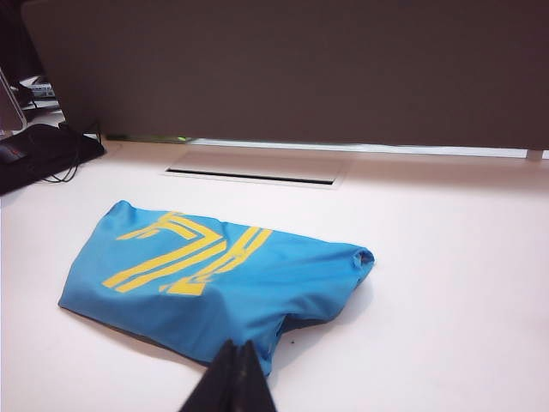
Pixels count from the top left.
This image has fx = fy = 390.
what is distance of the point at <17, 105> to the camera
Around 111.0 cm.
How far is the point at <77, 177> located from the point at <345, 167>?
Estimated: 58.5 cm.
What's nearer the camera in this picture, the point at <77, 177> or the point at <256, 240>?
The point at <256, 240>, I think.
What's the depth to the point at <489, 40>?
About 56.5 cm from the camera.
